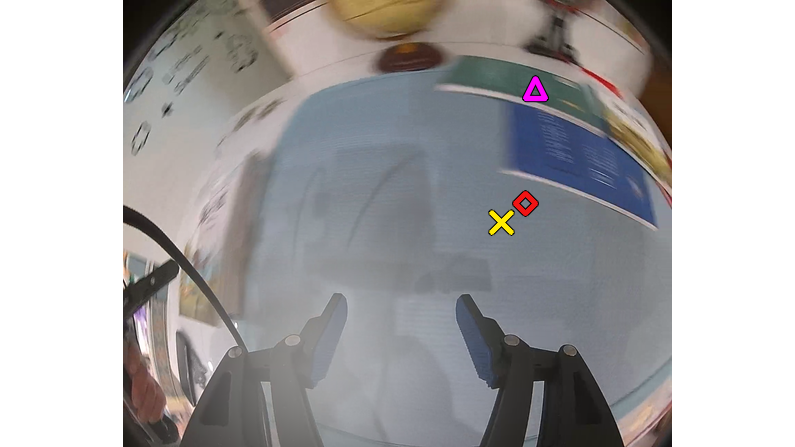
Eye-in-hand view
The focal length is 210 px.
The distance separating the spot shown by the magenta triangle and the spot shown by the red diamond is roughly 20.4 centimetres.
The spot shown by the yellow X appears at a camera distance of 16.2 centimetres.
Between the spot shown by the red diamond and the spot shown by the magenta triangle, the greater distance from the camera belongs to the spot shown by the magenta triangle.
